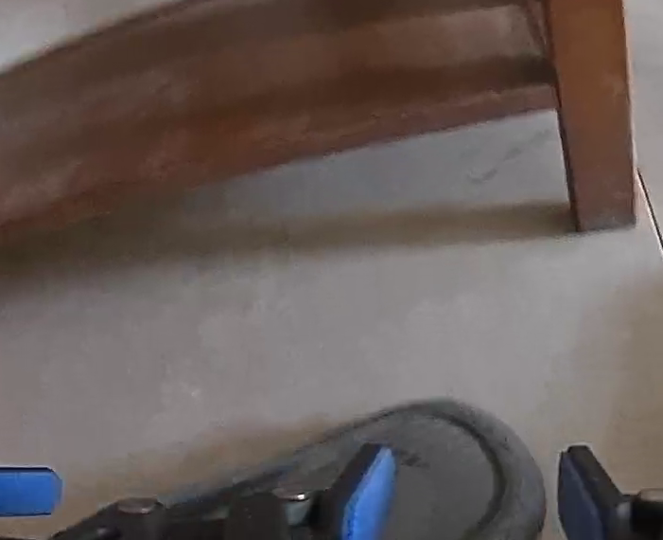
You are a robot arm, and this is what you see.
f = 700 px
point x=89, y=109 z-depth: 49.1 cm
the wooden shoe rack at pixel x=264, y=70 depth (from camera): 43.0 cm
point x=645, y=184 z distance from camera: 39.2 cm
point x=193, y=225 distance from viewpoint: 51.8 cm
